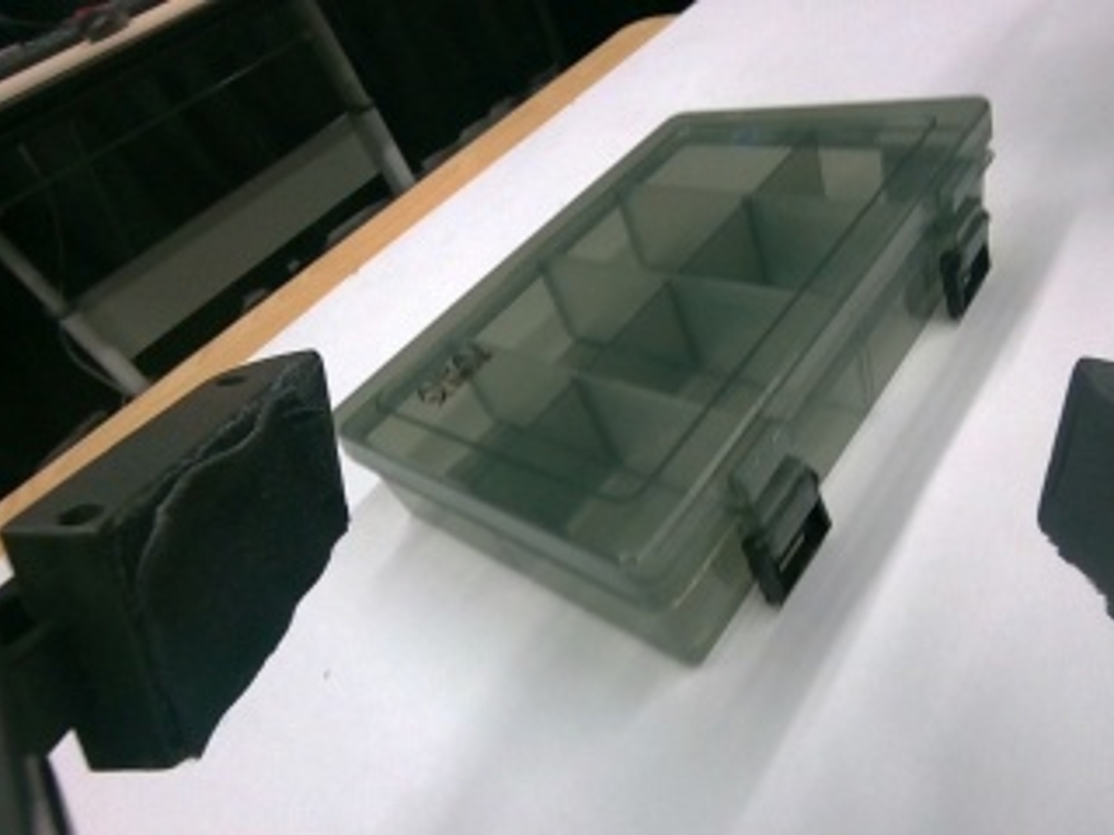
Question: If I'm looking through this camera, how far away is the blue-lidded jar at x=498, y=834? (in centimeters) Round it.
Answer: no blue-lidded jar visible

